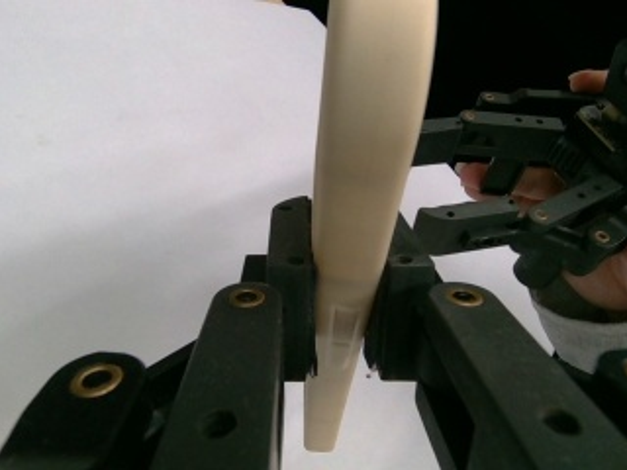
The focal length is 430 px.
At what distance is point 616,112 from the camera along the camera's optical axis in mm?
200

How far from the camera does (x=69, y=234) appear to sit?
0.219 meters

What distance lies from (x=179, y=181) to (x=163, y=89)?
0.089 meters

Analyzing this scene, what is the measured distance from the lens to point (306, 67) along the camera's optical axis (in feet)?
1.527

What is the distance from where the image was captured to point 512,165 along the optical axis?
0.221 metres

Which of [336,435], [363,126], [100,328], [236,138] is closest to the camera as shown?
[363,126]

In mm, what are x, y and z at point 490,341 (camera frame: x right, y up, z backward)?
(26, -16, -63)

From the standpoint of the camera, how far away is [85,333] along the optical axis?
198mm

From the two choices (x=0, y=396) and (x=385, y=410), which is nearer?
(x=0, y=396)

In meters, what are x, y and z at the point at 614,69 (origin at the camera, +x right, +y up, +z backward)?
(0.132, 0.073, -0.188)

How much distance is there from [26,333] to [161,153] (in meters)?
0.142

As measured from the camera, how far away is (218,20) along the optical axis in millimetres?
417

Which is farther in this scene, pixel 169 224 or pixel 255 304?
pixel 169 224

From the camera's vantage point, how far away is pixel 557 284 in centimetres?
25.9

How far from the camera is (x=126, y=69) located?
1.014 ft

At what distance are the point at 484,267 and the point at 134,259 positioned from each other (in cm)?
34.6

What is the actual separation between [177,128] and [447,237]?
0.217 metres

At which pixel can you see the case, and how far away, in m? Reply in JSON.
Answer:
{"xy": [369, 147], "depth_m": 0.063}
